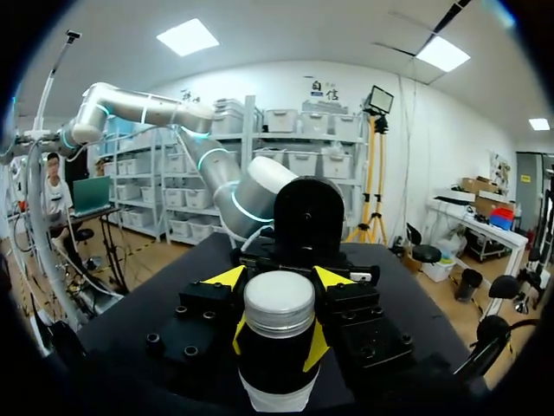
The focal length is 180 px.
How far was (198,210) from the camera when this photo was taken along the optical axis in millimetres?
1821

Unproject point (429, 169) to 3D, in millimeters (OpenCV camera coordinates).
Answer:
(2074, -490, 1887)

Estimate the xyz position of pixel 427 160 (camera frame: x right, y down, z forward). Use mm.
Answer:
(2019, -605, 1873)

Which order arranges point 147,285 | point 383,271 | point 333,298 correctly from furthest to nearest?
point 383,271 → point 147,285 → point 333,298

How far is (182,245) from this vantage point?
6.501 feet

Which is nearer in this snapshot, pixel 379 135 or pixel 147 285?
pixel 147 285

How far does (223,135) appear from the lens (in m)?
1.71

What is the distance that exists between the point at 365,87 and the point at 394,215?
1747 millimetres

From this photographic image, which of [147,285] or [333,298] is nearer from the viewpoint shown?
[333,298]

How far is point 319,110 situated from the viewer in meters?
2.01

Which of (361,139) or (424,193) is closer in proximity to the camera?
(361,139)

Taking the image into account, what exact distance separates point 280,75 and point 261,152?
124.2 cm

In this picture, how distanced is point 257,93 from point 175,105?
2.00 metres

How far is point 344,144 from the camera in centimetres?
188.6

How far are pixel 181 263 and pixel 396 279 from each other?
1.992ft

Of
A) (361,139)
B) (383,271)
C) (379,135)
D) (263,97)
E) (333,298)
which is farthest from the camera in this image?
(263,97)

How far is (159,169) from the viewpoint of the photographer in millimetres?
2038

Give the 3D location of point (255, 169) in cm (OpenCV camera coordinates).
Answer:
(-4.6, -6.4, 32.4)

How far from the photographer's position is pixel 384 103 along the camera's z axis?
1.26 m

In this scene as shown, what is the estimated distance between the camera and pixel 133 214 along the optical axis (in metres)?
2.08

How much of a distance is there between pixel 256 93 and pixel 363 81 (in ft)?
4.69

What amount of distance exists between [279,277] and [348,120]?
1.82 meters

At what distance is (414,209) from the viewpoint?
6.680ft
